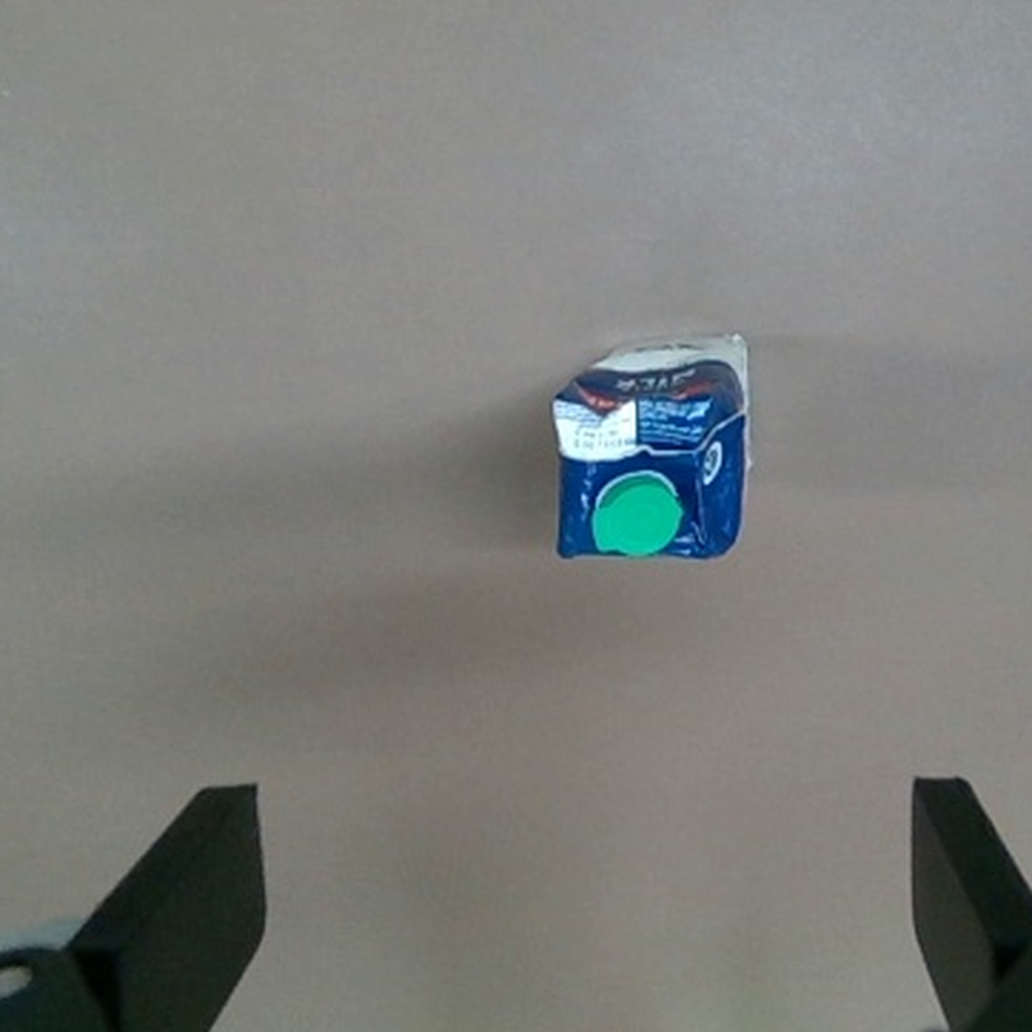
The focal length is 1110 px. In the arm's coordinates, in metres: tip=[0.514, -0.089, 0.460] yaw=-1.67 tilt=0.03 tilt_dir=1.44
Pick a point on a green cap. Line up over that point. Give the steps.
Green cap: at (637, 514)
Going straight down, the gripper lands at: (645, 475)
Offset right in the picture: about -0.003 m
Offset up in the picture: about -0.015 m
Picture right, in the arm's axes = (cos(yaw), sin(yaw)) = (cos(-1.67), sin(-1.67)) = (-0.099, -0.995)
Picture up, in the arm's axes = (-sin(yaw), cos(yaw)) = (0.995, -0.099)
Move = offset right * picture right + offset up * picture up = -0.003 * (-0.099, -0.995) + (-0.015) * (0.995, -0.099) = (-0.015, 0.004) m
Goal = tip + move = (0.514, -0.089) + (-0.015, 0.004) = (0.499, -0.085) m
Length of the move = sqrt((-0.015)^2 + 0.004^2) = 0.016 m
Lined up already (within 0.02 m)? 0.016 < 0.02, so yes
